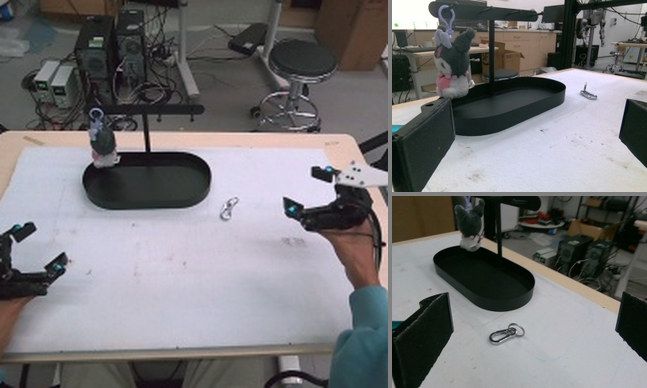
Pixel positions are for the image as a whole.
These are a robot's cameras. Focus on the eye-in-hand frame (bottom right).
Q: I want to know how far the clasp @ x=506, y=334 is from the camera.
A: About 29.6 centimetres.
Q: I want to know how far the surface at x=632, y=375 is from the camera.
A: About 25.3 centimetres.
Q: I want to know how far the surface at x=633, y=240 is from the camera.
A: About 241.5 centimetres.
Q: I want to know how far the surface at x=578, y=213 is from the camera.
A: About 297.8 centimetres.
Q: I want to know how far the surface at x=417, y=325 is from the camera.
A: About 6.2 centimetres.
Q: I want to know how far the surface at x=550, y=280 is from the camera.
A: About 45.3 centimetres.
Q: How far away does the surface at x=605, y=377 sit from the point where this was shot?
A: About 24.8 centimetres.
